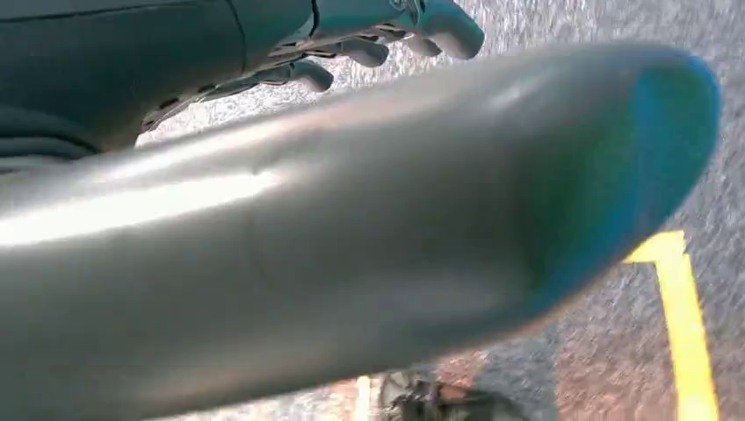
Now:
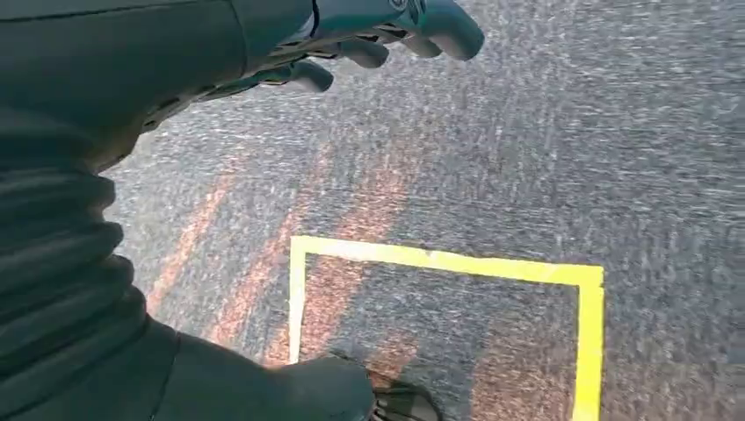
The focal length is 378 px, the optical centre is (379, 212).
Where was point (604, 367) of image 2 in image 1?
[707, 347]
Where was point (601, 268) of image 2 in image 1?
[681, 234]
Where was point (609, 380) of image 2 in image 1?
[717, 361]
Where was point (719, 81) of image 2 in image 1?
out of view
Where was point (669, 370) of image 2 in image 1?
out of view
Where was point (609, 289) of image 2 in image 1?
[694, 257]
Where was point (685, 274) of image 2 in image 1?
out of view
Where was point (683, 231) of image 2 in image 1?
out of view
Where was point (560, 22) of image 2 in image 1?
out of view
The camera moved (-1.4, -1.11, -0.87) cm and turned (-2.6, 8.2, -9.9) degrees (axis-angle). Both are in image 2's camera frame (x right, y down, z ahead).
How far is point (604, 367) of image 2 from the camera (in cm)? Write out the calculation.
In image 1: (707, 347)
Lens distortion: small
Corrected for the turn = (707, 347) rotated by (2.6, -8.2, 9.9) degrees = (596, 360)
Parallax in x = 596 - 604 = -8 px, too small to triangulate
Estimated depth ≈ 39.6 cm
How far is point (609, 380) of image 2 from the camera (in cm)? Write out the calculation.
In image 1: (717, 361)
Lens distortion: small
Corrected for the turn = (717, 361) rotated by (2.6, -8.2, 9.9) degrees = (601, 373)
Parallax in x = 601 - 609 = -8 px, too small to triangulate
Estimated depth ≈ 39.2 cm
